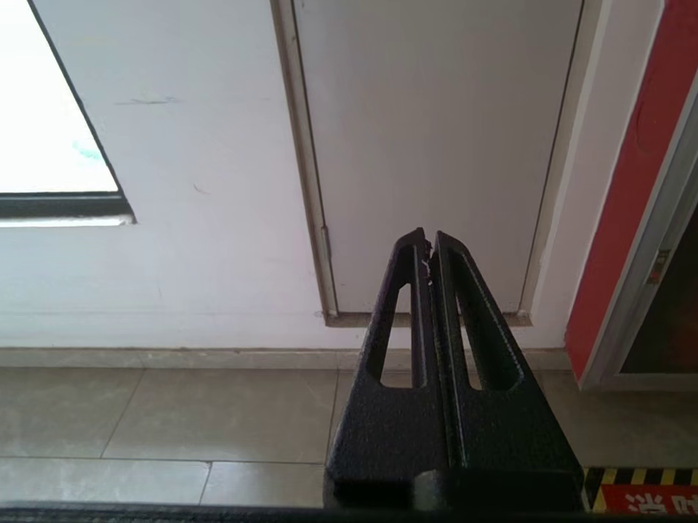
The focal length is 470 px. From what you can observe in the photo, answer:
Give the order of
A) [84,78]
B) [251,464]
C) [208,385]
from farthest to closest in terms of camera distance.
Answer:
[208,385] → [251,464] → [84,78]

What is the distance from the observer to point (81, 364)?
4.847 ft

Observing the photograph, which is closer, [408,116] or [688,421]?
[408,116]

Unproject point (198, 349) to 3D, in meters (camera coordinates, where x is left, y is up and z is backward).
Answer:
(0.434, -0.254, -1.405)

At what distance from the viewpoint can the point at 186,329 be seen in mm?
1356

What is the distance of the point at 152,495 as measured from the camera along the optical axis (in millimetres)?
1179

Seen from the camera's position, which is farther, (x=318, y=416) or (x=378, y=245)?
(x=318, y=416)

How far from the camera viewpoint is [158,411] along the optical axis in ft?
4.417

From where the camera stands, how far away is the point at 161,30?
844mm

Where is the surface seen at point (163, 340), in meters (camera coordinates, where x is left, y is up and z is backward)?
(0.527, -0.226, -1.393)

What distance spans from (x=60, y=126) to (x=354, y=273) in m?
0.729

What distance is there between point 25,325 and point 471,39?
4.621ft

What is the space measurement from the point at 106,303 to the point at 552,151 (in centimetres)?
118.4

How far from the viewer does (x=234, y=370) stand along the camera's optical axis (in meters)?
1.419

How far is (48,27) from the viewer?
2.836 feet

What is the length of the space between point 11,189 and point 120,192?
27.9cm

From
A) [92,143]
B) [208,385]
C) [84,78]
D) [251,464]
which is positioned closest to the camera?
[84,78]

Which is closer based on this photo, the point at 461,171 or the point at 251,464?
the point at 461,171

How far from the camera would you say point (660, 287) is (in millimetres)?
861

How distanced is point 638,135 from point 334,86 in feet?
1.849

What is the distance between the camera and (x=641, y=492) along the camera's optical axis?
3.384ft

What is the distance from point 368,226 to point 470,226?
9.37 inches

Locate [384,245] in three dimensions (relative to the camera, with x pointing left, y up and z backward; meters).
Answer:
(-0.089, 0.041, -1.136)
